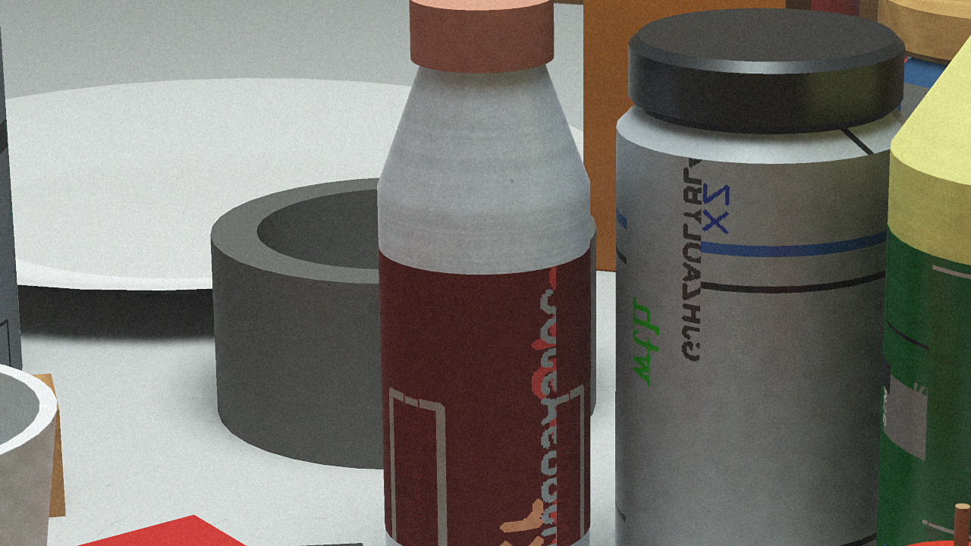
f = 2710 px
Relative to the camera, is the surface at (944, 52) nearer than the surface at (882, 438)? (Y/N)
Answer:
N
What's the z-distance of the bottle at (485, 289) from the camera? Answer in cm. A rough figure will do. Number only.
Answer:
56
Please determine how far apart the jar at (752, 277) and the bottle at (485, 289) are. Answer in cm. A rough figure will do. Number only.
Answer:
5
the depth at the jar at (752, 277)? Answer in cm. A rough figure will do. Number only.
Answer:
56
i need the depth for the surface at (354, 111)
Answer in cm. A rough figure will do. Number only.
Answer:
97
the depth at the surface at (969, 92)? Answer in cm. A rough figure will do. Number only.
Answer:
52
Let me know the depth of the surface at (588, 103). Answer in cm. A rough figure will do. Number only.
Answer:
81
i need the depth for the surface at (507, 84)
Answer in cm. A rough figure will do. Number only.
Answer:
55
